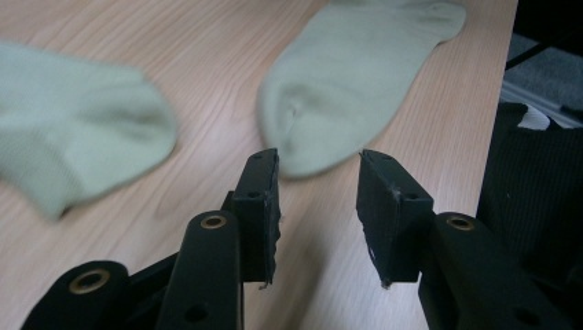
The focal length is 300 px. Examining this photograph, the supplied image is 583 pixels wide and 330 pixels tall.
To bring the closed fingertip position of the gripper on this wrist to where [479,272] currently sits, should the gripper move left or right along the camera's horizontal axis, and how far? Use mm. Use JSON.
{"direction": "right", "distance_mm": 25}

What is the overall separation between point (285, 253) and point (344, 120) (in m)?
0.078

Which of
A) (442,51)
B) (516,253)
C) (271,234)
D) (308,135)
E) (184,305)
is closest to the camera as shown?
(184,305)

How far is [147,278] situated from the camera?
2.50 inches

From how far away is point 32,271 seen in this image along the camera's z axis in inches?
4.42

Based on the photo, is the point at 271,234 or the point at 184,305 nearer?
the point at 184,305

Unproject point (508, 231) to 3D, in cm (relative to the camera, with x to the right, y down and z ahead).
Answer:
(13.0, 4.0, 17.9)

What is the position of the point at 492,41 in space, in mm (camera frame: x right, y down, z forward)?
(145, -89, 213)

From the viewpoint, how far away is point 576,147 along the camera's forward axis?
0.198 meters

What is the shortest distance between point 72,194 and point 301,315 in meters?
0.105

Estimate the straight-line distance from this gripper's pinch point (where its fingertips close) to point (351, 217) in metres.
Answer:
0.032

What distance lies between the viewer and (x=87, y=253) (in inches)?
4.61

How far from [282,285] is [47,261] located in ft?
0.300

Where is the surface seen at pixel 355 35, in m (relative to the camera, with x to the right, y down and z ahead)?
(0.043, -0.088, 0.200)

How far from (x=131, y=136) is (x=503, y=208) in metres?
0.216

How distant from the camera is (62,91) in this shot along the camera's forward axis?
144 millimetres

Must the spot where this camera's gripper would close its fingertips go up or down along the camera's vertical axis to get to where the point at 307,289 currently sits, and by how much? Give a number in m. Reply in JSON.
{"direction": "down", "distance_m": 0.042}

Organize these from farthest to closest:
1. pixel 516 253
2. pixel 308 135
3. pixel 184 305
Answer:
pixel 516 253, pixel 308 135, pixel 184 305

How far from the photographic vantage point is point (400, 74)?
18.3cm

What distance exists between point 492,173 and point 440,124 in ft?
0.197

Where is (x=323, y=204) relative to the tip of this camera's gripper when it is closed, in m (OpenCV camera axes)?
(0.005, 0.010, 0.024)

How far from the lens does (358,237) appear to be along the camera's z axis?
0.131 m

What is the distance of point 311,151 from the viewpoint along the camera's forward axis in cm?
14.8

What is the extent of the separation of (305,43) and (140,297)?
0.172m

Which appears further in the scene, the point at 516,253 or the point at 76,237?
the point at 516,253

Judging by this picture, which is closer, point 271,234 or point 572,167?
point 271,234

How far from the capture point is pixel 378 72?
7.20 inches
